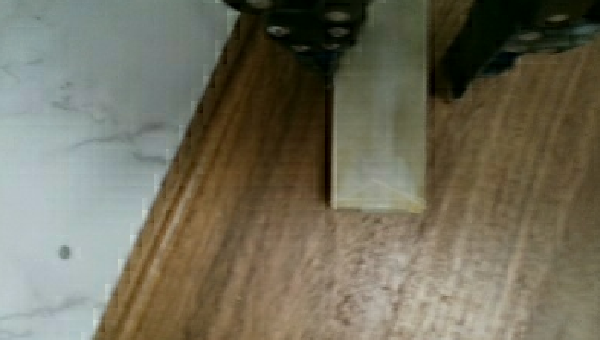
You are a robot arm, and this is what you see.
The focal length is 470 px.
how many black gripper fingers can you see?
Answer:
Two
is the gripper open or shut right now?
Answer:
The gripper is open.
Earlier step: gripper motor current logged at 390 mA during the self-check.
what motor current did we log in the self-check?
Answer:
390 mA
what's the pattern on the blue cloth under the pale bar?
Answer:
Not blue cloth, it's a brown wood-grain surface
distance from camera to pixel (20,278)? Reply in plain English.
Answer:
I'd say 21.7cm.
